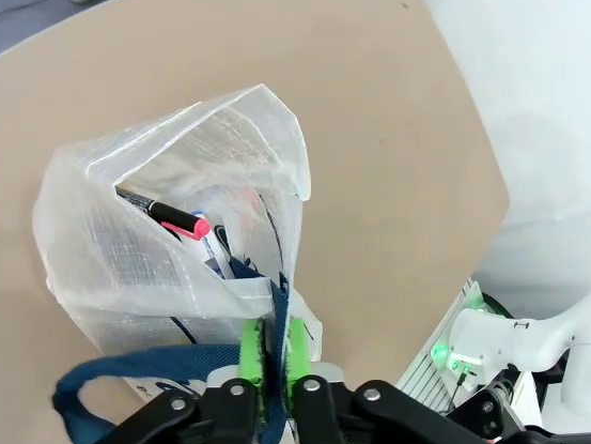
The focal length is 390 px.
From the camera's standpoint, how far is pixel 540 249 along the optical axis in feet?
4.080

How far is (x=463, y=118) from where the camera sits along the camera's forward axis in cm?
64.4

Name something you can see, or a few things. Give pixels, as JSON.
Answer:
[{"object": "shopping bag", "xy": [182, 235]}]

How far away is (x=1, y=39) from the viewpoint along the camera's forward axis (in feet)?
2.907

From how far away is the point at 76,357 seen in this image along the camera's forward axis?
0.289 metres

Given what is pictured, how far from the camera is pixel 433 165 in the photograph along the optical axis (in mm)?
575

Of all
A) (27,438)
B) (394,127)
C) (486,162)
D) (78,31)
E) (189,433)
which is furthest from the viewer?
(486,162)

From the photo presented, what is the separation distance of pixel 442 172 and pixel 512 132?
2.264 feet

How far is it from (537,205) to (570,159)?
23.7 cm

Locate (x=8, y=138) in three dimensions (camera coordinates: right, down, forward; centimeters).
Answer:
(-24.8, -7.5, 26.6)

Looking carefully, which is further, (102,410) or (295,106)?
(295,106)

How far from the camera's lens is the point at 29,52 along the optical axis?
27.4 cm

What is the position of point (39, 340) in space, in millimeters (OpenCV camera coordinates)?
(-222, 100, 272)

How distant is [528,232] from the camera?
124.7cm

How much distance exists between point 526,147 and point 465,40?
384 millimetres

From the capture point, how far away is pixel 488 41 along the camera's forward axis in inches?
37.83

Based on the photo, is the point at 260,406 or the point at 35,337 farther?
the point at 35,337

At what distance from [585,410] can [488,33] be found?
995 millimetres
